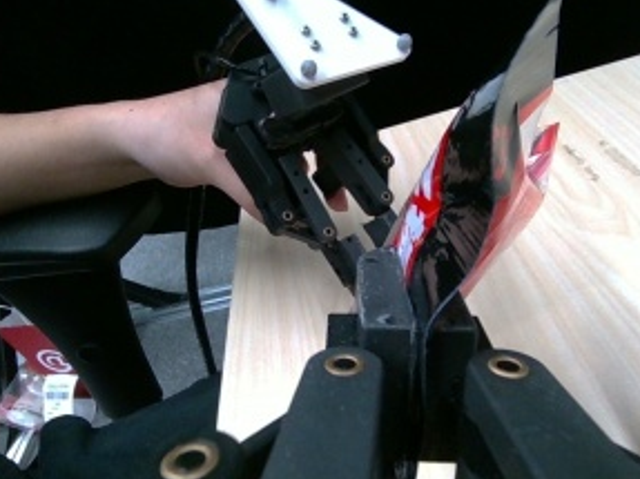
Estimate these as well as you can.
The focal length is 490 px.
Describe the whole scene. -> A black gripper in the foreground is holding a shiny red and black packet over a light wooden table. Behind it, a person's bare arm reaches in from the left, with a black mechanical device topped by a white plate at the hand. A black armrest, a grey floor and some red and clear packaging can be seen on the left, and the background is dark.
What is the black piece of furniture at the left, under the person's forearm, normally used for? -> It looks like a chair's armrest, which is normally used to support a person's arm while sitting.
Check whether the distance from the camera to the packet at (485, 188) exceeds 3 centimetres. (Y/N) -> Y
